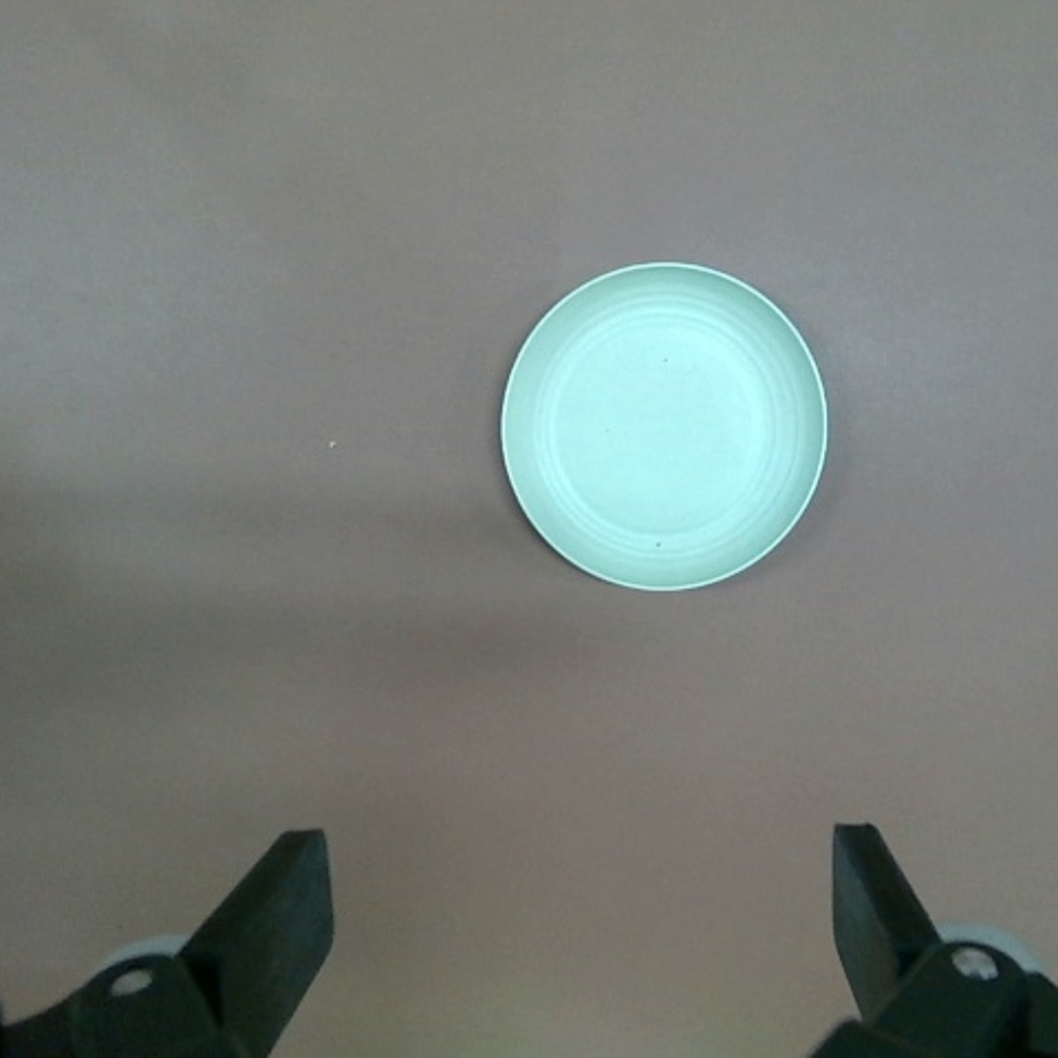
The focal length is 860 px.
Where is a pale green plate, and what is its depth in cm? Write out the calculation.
Location: (664, 419)
Opposite edges: (664, 265), (664, 589)
Span in the image = 589 - 265 = 324 px
Actual span ~ 22.6 cm
Depth = focal length * actual span / span in the image = 860 * 22.6 / 324 = 60.0 cm
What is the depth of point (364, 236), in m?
0.593
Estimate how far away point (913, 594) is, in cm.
63.1
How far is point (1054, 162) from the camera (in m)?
0.586
